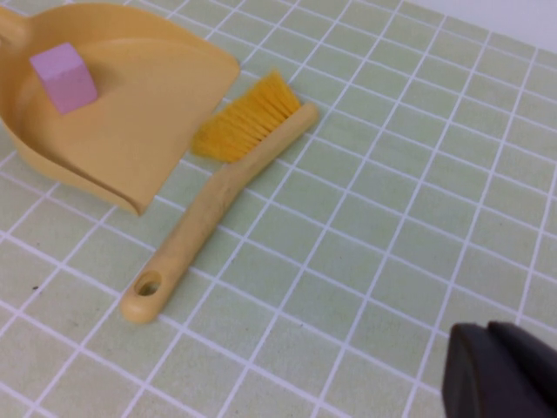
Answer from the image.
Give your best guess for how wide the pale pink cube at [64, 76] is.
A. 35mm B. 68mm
A.
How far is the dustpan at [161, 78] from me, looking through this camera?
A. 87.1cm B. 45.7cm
B.
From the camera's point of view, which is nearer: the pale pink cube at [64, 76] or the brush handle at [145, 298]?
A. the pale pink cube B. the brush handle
B.
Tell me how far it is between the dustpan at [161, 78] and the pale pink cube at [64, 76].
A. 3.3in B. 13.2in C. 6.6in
A.
